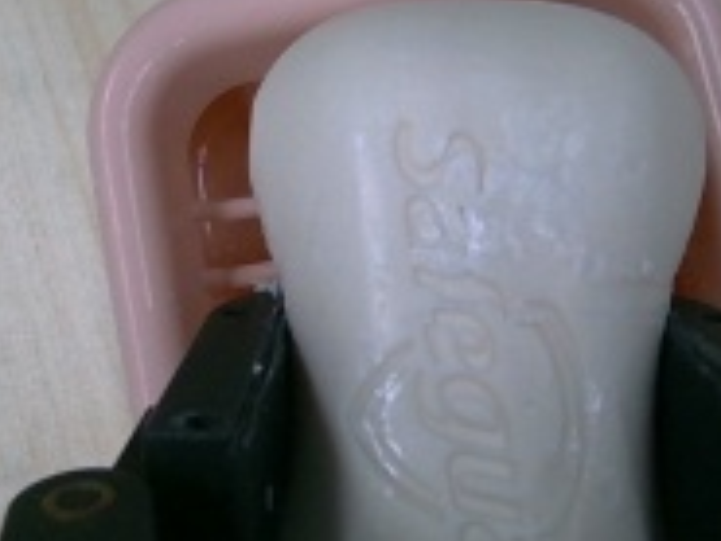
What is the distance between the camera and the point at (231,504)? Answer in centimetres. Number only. 7
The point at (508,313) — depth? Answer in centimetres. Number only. 7
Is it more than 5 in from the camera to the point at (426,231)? No
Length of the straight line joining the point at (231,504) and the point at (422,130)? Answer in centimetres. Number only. 4
